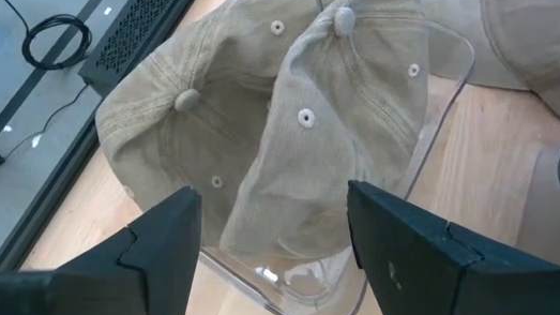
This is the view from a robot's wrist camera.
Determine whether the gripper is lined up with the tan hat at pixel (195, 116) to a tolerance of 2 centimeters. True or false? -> False.
